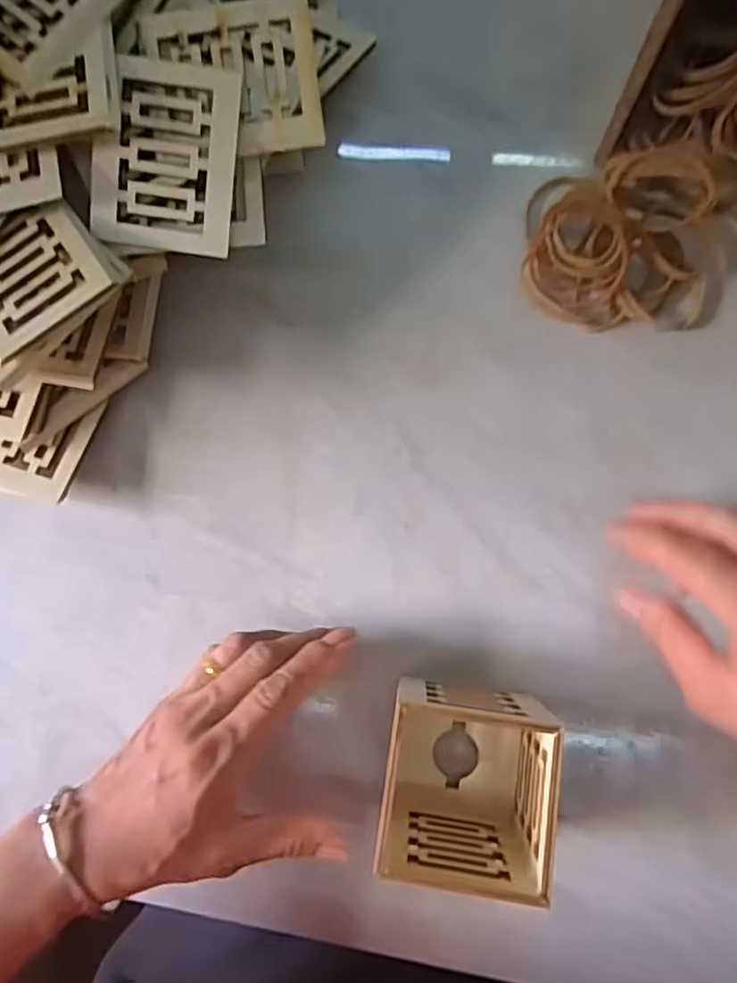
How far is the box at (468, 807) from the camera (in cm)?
29.3
